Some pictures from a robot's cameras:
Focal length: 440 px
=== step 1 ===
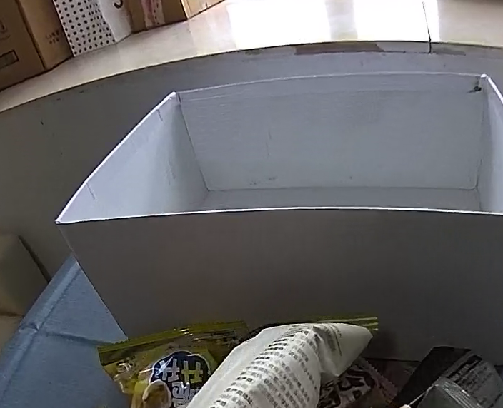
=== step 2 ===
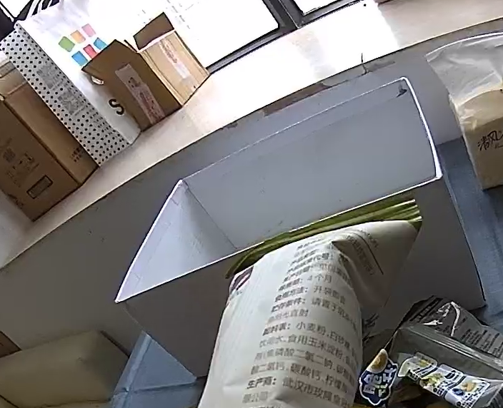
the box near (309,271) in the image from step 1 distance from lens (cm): 23.3
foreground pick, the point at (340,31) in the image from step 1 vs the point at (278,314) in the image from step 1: point at (278,314) in the image from step 1
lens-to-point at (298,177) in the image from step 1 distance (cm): 43.2
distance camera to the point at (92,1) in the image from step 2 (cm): 104.4
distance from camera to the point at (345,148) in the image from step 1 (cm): 39.9
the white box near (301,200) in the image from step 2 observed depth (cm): 50.7
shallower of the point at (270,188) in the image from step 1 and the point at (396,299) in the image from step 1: point at (396,299) in the image from step 1
